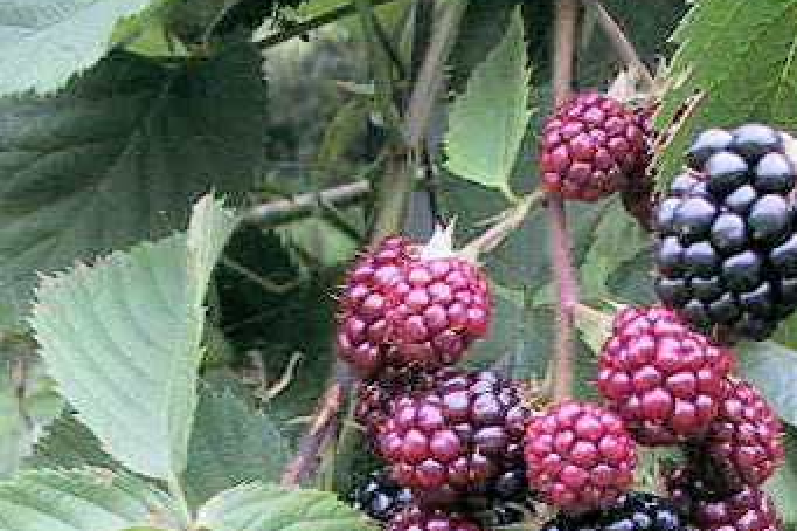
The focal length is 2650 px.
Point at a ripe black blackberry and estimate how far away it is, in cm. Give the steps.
Position in the image: (746, 235)
Opposite edges: (735, 335), (758, 125)
Size in pixels = sqrt((758 - 735)^2 + (335 - 125)^2) = 211 px
Actual size: about 2.3 cm
Distance = focal length * actual size / size in pixels = 2650 * 2.3 / 211 = 28.9 cm
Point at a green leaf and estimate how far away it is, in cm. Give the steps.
Position in the image: (136, 342)
Opposite edges: (111, 452), (199, 202)
Size in pixels = sqrt((199 - 111)^2 + (452 - 202)^2) = 265 px
Actual size: about 3.6 cm
Distance = focal length * actual size / size in pixels = 2650 * 3.6 / 265 = 36.0 cm
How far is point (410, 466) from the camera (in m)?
0.323
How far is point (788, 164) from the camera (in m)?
0.286
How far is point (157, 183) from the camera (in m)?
0.433
